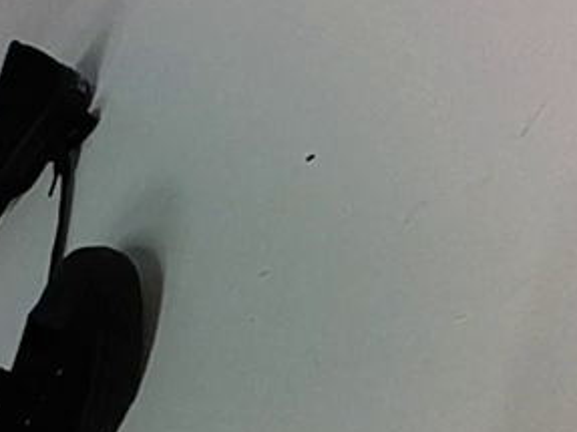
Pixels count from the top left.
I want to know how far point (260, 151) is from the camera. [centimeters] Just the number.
38.6

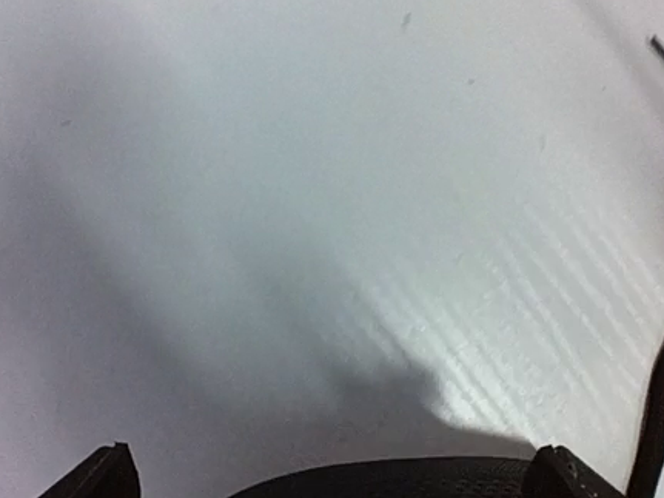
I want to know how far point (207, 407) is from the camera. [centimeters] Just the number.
12.6

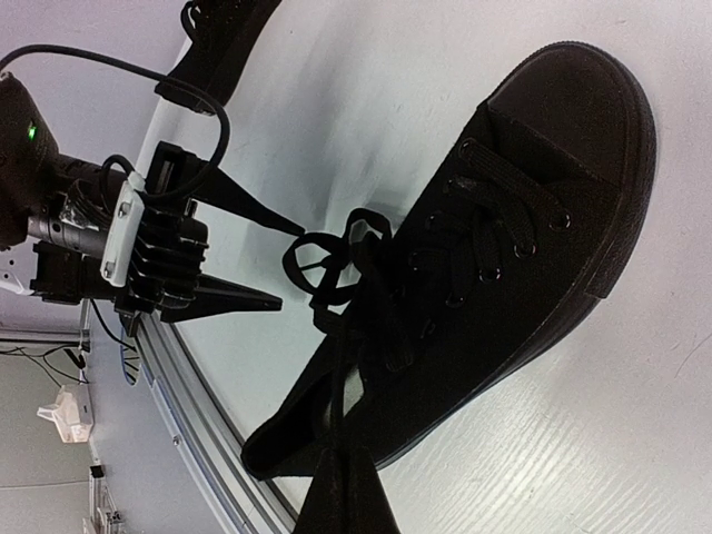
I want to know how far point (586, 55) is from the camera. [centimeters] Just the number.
11.0

